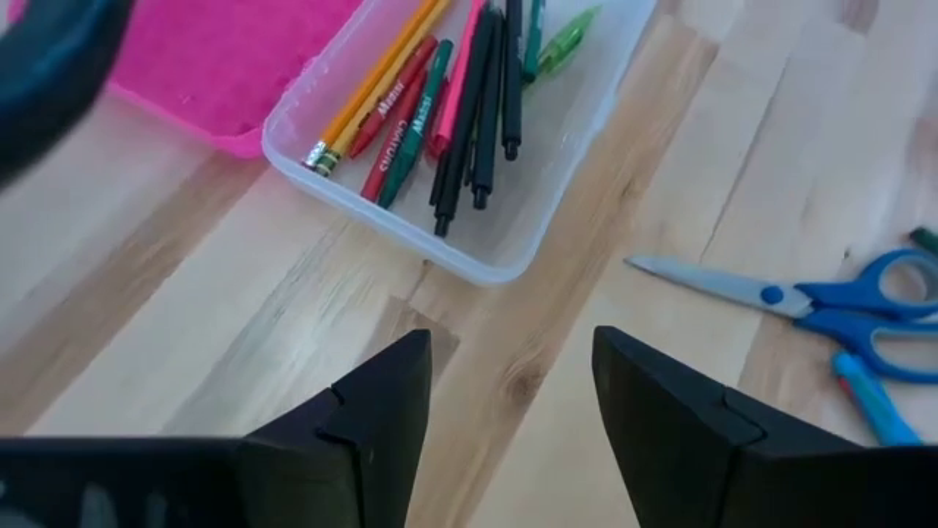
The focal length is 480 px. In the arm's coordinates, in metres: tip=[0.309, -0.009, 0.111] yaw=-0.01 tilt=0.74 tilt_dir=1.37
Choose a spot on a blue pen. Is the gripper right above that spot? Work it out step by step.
Blue pen: pixel (858, 380)
Where the gripper would land: (450, 403)
Offset right in the image ≈ 0.206 m
Offset up in the image ≈ 0.013 m
Image right, in the arm's axes = (cos(yaw), sin(yaw)) = (cos(-0.01), sin(-0.01)) = (1.000, -0.010)
Image up, in the arm's axes = (-sin(yaw), cos(yaw)) = (0.010, 1.000)
Move = offset right * image right + offset up * image up = 0.206 * (1.000, -0.010) + 0.013 * (0.010, 1.000) = (0.206, 0.011) m
Target = tip + move = (0.309, -0.009) + (0.206, 0.011) = (0.515, 0.002) m
Distance to move = sqrt(0.206^2 + 0.011^2) = 0.206 m
Lined up (within 0.02 m)? 0.206 >= 0.02, so no
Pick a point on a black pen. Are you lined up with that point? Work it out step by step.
Black pen: pixel (513, 65)
Where the gripper would land: (450, 403)
Offset right in the image ≈ 0.027 m
Offset up in the image ≈ 0.176 m
Image right, in the arm's axes = (cos(yaw), sin(yaw)) = (cos(-0.01), sin(-0.01)) = (1.000, -0.010)
Image up, in the arm's axes = (-sin(yaw), cos(yaw)) = (0.010, 1.000)
Move = offset right * image right + offset up * image up = 0.027 * (1.000, -0.010) + 0.176 * (0.010, 1.000) = (0.029, 0.176) m
Target = tip + move = (0.309, -0.009) + (0.029, 0.176) = (0.338, 0.167) m
Distance to move = sqrt(0.029^2 + 0.176^2) = 0.178 m
Lined up (within 0.02 m)? 0.178 >= 0.02, so no
